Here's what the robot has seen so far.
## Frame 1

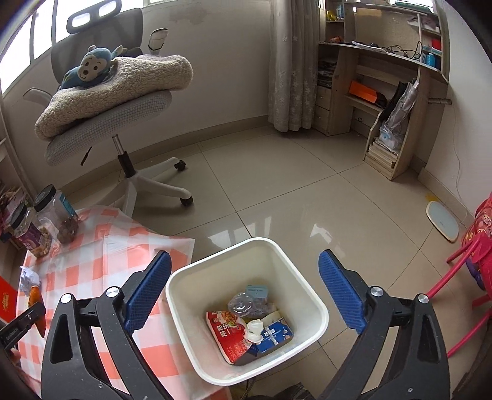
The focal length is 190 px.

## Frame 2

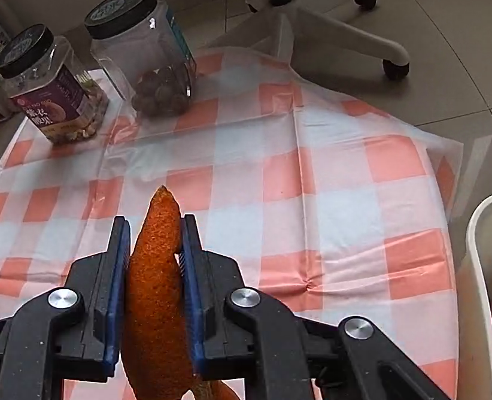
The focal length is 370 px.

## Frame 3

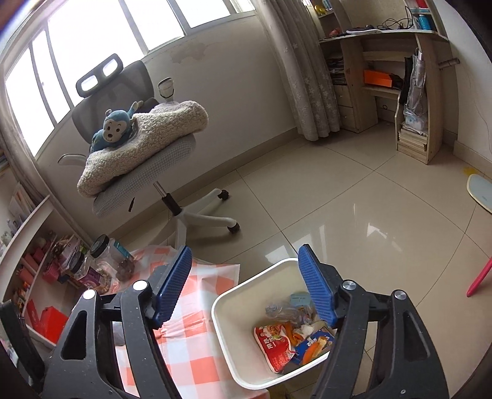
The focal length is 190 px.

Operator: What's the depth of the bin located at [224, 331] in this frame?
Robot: 0.313 m.
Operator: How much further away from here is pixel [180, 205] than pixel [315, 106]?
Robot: 0.279 m.
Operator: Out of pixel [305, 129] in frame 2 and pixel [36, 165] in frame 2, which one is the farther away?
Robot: Pixel [36, 165] in frame 2.
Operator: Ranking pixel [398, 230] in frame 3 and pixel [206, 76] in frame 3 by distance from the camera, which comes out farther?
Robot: Pixel [206, 76] in frame 3.
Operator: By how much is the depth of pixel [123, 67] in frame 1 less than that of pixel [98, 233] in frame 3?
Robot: 0.905 m.
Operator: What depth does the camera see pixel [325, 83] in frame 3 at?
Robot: 0.980 m.
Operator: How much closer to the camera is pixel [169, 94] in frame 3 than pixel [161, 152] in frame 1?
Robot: 0.525 m.
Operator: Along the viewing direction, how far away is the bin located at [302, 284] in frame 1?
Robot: 0.282 m.
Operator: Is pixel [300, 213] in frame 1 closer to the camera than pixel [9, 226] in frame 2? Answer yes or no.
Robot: No.
